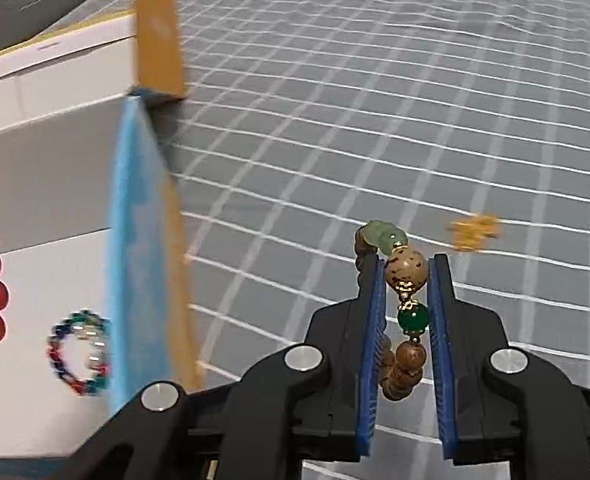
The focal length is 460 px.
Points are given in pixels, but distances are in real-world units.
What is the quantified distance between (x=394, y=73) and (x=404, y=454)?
0.407m

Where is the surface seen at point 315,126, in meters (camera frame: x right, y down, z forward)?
(0.018, -0.110, 0.440)

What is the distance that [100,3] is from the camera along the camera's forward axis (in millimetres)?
781

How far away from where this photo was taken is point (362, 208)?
361 mm

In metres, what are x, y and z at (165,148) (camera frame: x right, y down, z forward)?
(-0.132, -0.086, 0.445)

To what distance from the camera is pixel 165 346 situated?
246 millimetres

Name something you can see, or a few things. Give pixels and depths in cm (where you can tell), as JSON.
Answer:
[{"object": "small gold trinket", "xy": [474, 232], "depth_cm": 32.5}, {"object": "blue multicoloured bracelet", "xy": [82, 352]}]

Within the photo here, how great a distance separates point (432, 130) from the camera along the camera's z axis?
414 millimetres

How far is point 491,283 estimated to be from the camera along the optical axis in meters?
0.297

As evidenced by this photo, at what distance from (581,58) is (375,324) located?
1.888 feet

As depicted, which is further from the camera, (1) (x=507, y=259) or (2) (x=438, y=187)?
(2) (x=438, y=187)

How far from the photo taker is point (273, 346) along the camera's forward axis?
29.9 cm

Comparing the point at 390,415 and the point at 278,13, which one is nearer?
the point at 390,415

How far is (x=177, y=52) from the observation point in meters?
0.477

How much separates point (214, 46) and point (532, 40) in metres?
0.440

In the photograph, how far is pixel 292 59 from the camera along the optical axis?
1.765ft

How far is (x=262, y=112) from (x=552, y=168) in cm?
29.1

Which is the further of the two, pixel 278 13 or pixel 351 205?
pixel 278 13
